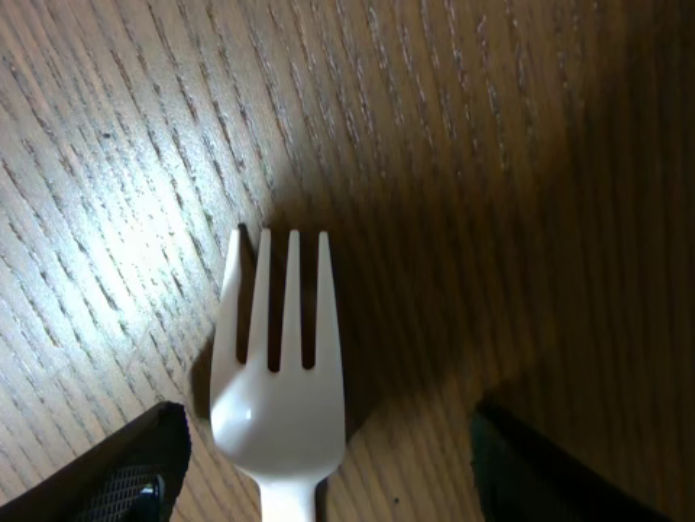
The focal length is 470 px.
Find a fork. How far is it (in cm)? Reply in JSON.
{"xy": [278, 411], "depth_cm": 8.5}
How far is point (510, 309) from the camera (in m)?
0.086
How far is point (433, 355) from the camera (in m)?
0.091
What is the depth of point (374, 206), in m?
0.081
